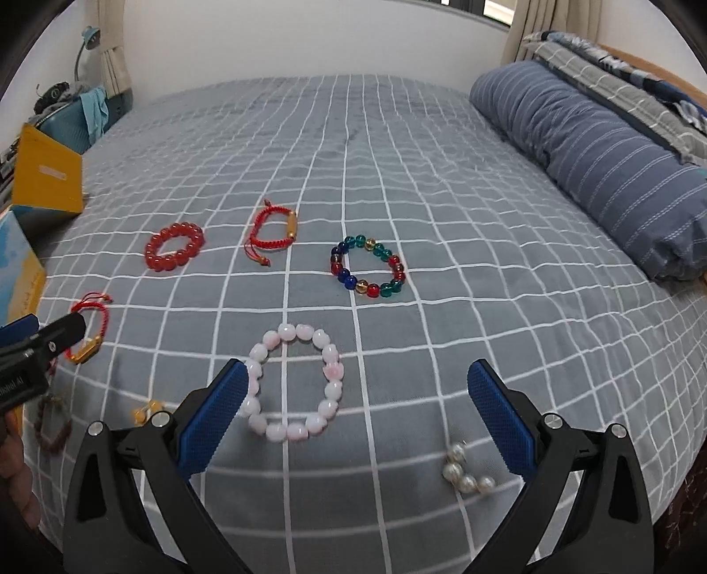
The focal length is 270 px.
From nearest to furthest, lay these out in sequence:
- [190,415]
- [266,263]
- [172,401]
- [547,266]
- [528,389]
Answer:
[190,415] → [172,401] → [528,389] → [266,263] → [547,266]

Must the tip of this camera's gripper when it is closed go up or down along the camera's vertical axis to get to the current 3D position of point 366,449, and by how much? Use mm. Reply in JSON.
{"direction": "down", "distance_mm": 57}

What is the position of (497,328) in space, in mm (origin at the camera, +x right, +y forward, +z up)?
(111, 199, -33)

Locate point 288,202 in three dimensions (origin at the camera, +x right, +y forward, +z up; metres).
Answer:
(-0.082, 0.293, 0.097)

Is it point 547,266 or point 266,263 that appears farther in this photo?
point 547,266

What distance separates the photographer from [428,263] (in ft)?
0.784

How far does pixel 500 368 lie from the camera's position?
176 millimetres

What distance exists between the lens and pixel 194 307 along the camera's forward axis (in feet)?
0.603

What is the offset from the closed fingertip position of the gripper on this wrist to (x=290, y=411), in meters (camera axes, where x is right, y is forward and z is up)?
(-0.043, 0.018, -0.038)

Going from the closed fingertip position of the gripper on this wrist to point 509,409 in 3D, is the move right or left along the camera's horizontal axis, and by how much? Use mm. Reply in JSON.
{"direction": "right", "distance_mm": 48}

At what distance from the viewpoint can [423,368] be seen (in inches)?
6.83

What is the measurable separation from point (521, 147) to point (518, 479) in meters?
0.790

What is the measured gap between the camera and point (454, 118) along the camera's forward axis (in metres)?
0.688

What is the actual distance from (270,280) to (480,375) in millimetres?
168

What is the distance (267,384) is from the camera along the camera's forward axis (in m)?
0.157

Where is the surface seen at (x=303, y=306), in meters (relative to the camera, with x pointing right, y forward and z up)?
(-0.042, 0.196, -0.014)

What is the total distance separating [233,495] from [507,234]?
35.6 centimetres

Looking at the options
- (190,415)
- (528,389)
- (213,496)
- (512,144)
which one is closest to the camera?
(190,415)

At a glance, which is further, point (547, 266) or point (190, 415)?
point (547, 266)

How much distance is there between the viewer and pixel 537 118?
1.551 feet

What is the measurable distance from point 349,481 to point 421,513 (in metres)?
0.046

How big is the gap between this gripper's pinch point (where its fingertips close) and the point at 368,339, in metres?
0.055

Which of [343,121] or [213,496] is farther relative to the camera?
[343,121]

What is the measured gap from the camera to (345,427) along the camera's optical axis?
145 millimetres

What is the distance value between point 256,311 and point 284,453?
0.102 m

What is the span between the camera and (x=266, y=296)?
0.648 feet

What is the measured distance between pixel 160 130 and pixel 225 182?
1.974 ft
